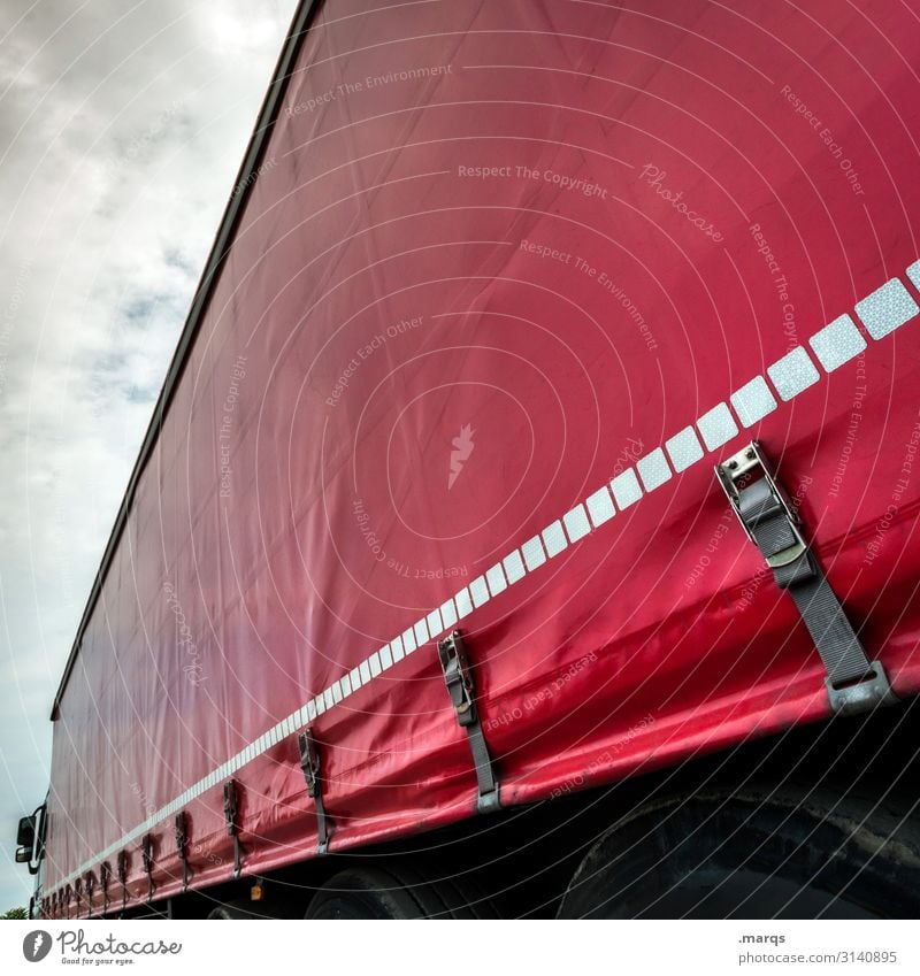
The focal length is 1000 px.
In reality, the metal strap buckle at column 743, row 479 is 0.07 metres wide.
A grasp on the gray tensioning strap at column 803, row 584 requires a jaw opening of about 0.05 metres.
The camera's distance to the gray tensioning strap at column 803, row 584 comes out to 1.29 metres.
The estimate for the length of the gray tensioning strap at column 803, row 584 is 0.28 metres.
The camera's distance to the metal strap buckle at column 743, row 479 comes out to 1.35 metres.
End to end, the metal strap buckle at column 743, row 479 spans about 0.16 metres.
